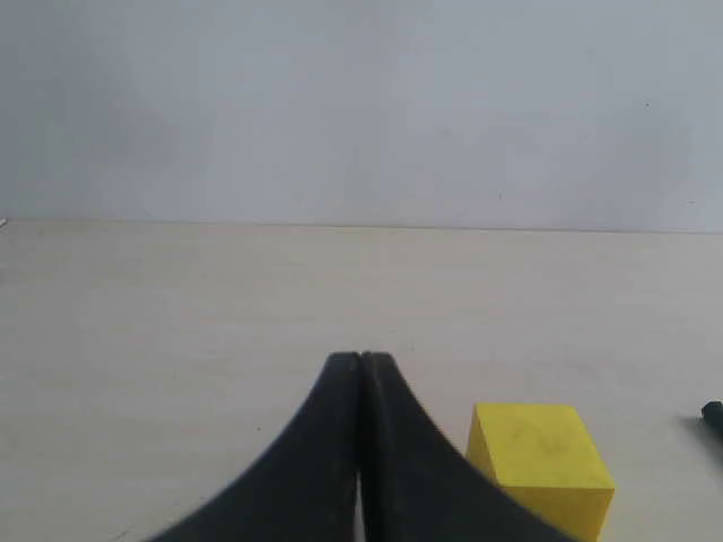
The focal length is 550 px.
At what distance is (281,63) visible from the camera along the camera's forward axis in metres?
0.572

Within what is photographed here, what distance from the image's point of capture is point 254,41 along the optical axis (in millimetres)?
561

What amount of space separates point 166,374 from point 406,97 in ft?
1.192

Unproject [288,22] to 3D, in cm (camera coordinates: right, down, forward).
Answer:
(-7.0, -22.1, 55.2)

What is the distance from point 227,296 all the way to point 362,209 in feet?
0.676

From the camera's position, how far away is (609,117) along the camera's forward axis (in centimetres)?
61.2

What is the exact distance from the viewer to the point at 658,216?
2.231 ft

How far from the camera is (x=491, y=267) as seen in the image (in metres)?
0.600

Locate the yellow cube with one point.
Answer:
(541, 463)

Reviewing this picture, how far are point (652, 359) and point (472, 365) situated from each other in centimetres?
15.3

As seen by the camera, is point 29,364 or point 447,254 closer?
point 29,364

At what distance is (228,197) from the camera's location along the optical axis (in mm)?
650

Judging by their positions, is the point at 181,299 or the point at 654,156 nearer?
the point at 181,299

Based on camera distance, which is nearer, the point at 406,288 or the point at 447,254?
the point at 406,288

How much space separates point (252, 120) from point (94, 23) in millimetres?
174

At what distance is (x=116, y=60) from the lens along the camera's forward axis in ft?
1.863

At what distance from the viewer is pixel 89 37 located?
556mm

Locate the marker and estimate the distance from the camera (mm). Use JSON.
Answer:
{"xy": [712, 416], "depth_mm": 397}

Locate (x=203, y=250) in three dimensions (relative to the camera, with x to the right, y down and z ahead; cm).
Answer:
(-17.1, 0.5, 61.2)
